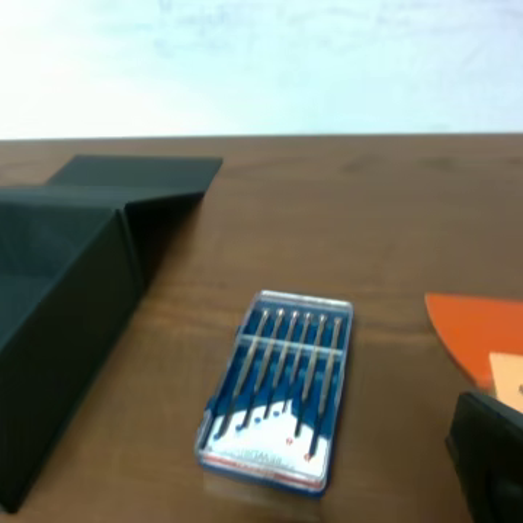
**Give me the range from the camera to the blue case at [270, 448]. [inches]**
The camera is 10.2 inches from the blue case at [270, 448].

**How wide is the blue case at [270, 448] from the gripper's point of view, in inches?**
Something like 2.9 inches.

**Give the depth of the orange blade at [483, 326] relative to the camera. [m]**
The depth is 0.301 meters.

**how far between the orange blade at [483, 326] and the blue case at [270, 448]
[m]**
That's roughly 0.159 meters.

